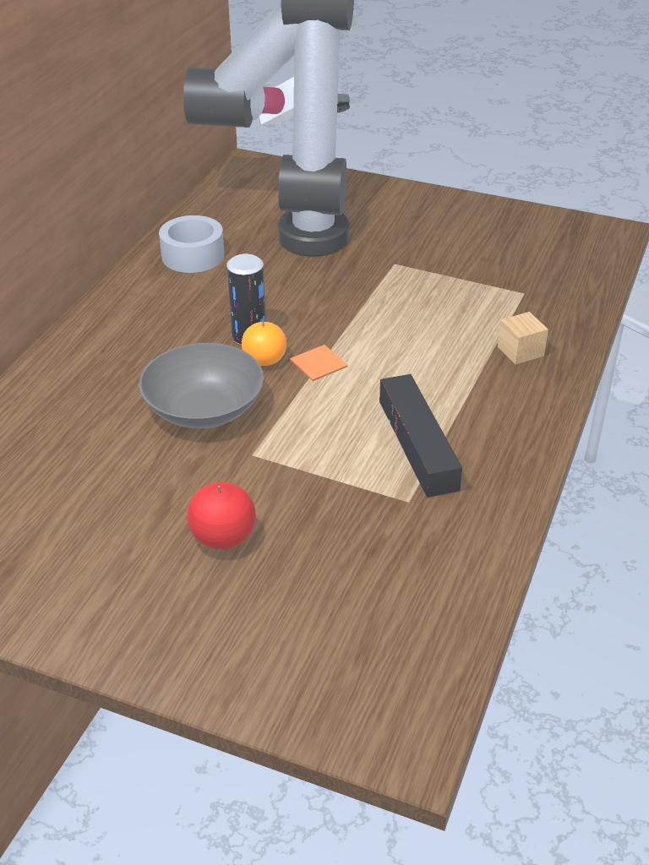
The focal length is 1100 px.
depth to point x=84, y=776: 2.10m
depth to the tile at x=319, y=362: 1.62m
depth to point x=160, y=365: 1.56m
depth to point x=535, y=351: 1.62m
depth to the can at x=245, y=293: 1.59m
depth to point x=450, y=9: 5.22m
